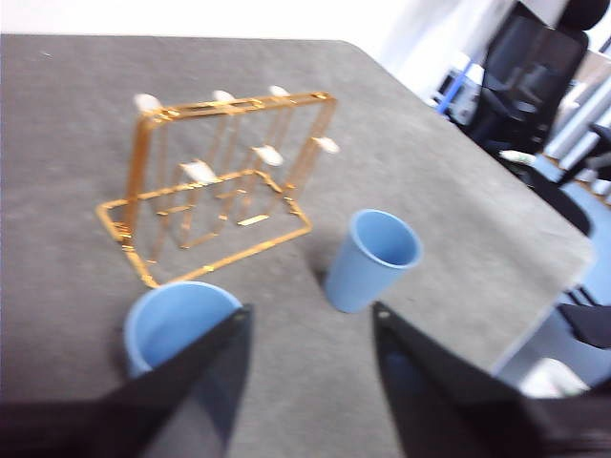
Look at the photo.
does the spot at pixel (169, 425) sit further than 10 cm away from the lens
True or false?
False

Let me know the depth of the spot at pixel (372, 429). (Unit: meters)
0.425 m

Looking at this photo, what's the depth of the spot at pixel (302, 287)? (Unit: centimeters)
51.2 cm

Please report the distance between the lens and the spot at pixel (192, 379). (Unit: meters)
0.086 m

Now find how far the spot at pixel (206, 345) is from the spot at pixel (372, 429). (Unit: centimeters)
37.4 cm

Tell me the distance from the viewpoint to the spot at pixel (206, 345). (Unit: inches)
4.0 in

